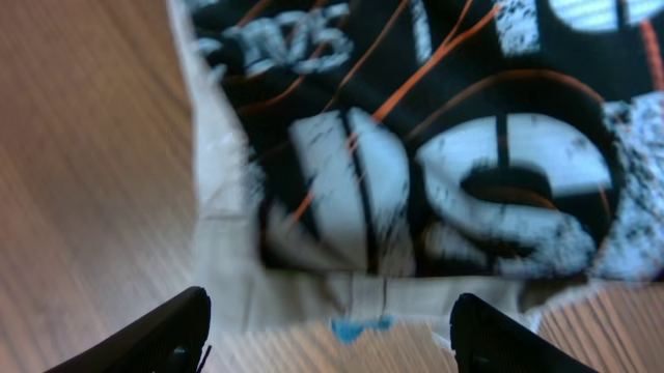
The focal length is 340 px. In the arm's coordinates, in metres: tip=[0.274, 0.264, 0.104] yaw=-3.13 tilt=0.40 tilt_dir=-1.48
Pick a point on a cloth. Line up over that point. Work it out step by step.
Cloth: pixel (430, 143)
Where the gripper would land: (337, 236)
Offset right in the picture ≈ 0.051 m
Offset up in the picture ≈ 0.053 m
Picture right, in the arm's axes = (cos(yaw), sin(yaw)) = (cos(-3.13), sin(-3.13)) = (-1.000, -0.012)
Picture up, in the arm's axes = (-sin(yaw), cos(yaw)) = (0.012, -1.000)
Move = offset right × picture right + offset up × picture up = 0.051 × (-1.000, -0.012) + 0.053 × (0.012, -1.000) = (-0.050, -0.054) m
New position = tip + move = (0.274, 0.264) + (-0.050, -0.054) = (0.224, 0.210) m
Distance to move = √((-0.050)² + (-0.054)²) = 0.074 m
Lined up before the move (within 0.02 m)? 0.074 ≥ 0.02, so no
